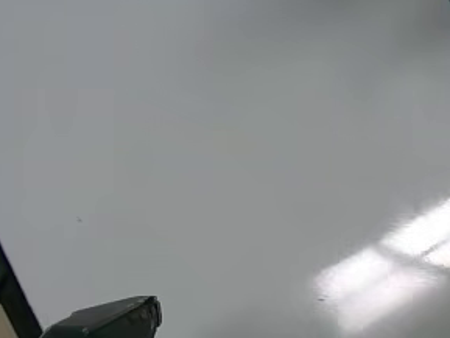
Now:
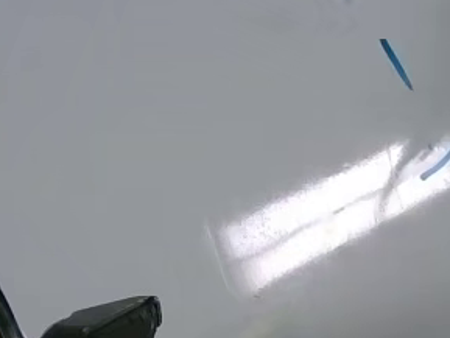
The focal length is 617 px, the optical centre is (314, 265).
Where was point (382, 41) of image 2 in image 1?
out of view
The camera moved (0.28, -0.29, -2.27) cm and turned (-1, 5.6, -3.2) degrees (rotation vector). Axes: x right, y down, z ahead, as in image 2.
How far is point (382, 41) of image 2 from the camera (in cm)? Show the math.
Match in image 1: out of view, so can't triangulate
Estimated depth ~ 19.6 cm
